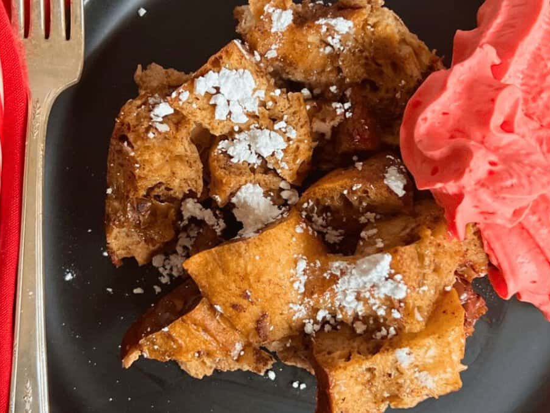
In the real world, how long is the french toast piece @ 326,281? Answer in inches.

approx. 3.5 in

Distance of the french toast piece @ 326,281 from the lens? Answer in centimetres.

approx. 31.0 cm

